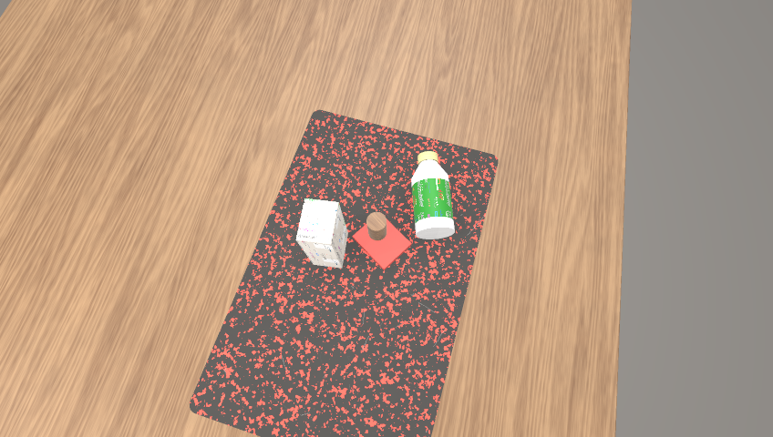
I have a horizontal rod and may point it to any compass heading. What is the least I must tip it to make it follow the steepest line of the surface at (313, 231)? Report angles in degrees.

0

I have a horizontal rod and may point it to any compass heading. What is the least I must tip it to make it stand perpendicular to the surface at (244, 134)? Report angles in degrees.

90

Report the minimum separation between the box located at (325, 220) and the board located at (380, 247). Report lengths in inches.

0.3

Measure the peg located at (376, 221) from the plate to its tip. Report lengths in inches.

1.8

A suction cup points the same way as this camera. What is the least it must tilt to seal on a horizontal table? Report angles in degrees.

20

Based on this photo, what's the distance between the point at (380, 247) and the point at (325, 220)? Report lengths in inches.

5.0

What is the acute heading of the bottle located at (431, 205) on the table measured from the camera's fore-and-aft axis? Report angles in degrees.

1

